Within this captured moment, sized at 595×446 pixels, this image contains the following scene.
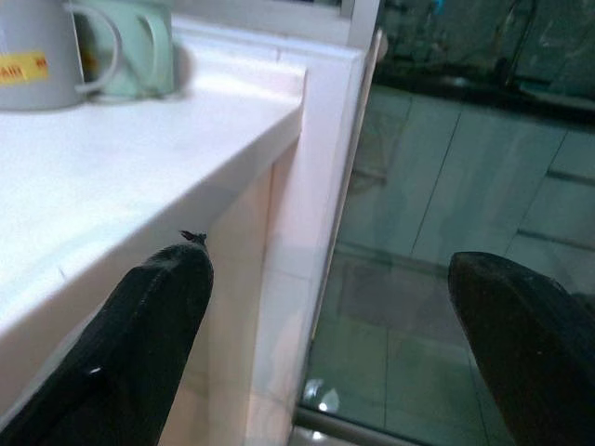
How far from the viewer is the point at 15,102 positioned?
25.1cm

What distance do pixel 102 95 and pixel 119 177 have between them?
0.146 m

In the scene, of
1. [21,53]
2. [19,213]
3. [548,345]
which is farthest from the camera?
[21,53]

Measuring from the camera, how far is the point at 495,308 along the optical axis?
80 millimetres

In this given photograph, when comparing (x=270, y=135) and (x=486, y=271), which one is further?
(x=270, y=135)

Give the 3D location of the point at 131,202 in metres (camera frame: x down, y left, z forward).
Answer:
(-0.010, 0.081, 0.181)

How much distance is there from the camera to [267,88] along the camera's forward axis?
0.394 metres

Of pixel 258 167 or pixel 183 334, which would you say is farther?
pixel 258 167

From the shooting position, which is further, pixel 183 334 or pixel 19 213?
pixel 19 213

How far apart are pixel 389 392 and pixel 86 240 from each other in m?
1.069

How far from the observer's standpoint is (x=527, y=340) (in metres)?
0.069

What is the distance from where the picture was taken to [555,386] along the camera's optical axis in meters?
0.062

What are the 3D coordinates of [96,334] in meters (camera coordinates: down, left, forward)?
(0.018, 0.033, 0.061)

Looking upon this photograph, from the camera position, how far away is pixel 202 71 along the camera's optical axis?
1.305 ft

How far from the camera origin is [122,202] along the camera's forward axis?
18.0 centimetres

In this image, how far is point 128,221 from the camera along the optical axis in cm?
16.6

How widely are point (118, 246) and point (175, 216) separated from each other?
0.133 ft

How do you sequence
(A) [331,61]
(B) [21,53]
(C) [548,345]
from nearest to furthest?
(C) [548,345] → (B) [21,53] → (A) [331,61]

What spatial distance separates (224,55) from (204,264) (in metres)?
0.358

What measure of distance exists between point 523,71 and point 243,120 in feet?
3.446

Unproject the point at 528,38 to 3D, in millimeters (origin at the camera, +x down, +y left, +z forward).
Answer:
(-499, -616, 1012)

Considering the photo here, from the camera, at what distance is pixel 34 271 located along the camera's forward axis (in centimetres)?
13.1

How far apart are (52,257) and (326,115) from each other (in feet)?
1.059
